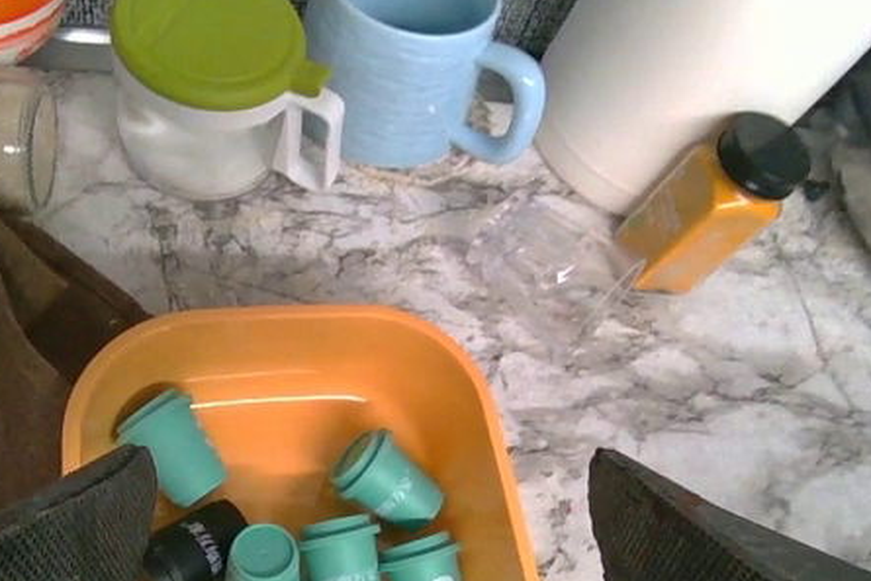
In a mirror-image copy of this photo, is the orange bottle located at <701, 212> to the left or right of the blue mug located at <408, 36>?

left

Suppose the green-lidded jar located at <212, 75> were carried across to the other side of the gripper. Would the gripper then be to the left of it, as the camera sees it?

yes

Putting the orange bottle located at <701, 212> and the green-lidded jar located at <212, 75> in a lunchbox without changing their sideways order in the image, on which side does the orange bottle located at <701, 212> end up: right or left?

right

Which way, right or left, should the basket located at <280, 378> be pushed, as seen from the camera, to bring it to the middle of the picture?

right

